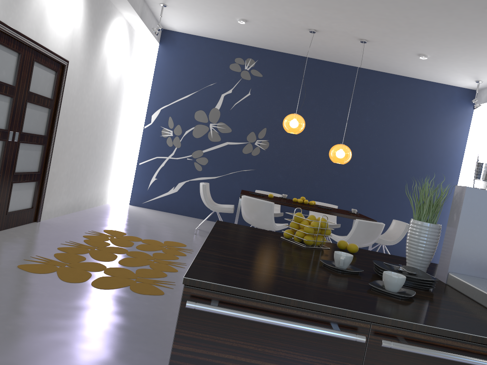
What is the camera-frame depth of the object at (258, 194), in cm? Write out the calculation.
Opposite edges: (249, 194), (267, 194)
Real span parallel to the image plane ≈ 29.0 cm
Span in the image = 267 - 249 = 18 px
Focal length ≈ 420 px
Depth = focal length · real span / span in the image = 420 · 29.0 / 18 = 676.7 cm
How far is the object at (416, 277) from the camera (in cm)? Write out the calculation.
Opposite edges: (374, 266), (438, 280)
Real span parallel to the image plane ≈ 27.6 cm
Span in the image = √((438 - 374)² + (280 - 266)²) = 66 px
Depth = focal length · real span / span in the image = 420 · 27.6 / 66 = 175.6 cm
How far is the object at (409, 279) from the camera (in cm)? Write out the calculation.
Opposite edges: (377, 274), (437, 279)
Real span parallel to the image plane ≈ 25.0 cm
Span in the image = √((437 - 377)² + (279 - 274)²) = 60 px
Depth = focal length · real span / span in the image = 420 · 25.0 / 60 = 175.0 cm
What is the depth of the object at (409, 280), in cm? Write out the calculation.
Opposite edges: (375, 272), (436, 282)
Real span parallel to the image plane ≈ 25.9 cm
Span in the image = √((436 - 375)² + (282 - 272)²) = 62 px
Depth = focal length · real span / span in the image = 420 · 25.9 / 62 = 175.5 cm
